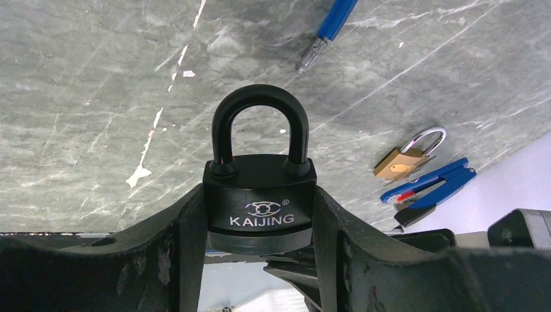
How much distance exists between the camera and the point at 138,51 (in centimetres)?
18.4

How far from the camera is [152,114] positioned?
0.23 metres

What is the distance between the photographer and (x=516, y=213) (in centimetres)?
16.2

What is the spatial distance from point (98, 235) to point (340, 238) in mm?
364

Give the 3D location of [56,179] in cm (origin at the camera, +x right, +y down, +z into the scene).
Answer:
(-20.0, 2.0, 25.4)

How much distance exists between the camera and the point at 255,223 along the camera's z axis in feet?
0.43

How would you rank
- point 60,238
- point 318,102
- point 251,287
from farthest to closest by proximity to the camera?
point 251,287, point 60,238, point 318,102

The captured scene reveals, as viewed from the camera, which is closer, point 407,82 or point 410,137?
point 407,82

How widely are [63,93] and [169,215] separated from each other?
6.25 inches

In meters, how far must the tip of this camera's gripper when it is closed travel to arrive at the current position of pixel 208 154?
0.15

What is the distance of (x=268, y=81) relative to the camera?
23.3 centimetres

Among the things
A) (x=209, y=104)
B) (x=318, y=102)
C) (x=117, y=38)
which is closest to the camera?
(x=117, y=38)

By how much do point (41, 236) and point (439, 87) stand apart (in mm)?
475

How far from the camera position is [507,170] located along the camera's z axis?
556mm

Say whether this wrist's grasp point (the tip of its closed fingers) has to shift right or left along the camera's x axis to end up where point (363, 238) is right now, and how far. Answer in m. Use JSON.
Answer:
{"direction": "right", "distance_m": 0.032}

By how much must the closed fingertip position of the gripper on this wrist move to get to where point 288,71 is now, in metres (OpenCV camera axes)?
(0.017, -0.088, 0.081)

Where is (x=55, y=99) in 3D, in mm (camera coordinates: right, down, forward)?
(-154, -41, 194)

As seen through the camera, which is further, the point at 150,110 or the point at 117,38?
the point at 150,110

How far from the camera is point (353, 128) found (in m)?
0.32

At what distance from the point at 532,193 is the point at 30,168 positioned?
75.3 centimetres

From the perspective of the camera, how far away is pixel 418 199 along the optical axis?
473 mm

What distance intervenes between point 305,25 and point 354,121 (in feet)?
0.44

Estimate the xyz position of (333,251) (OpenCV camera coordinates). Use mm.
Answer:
(20, 31, 93)

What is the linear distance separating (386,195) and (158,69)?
42.2 cm

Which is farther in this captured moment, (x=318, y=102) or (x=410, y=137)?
(x=410, y=137)

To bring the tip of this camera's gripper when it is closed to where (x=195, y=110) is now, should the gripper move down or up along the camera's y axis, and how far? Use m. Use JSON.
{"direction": "up", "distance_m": 0.057}

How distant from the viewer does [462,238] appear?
19.6cm
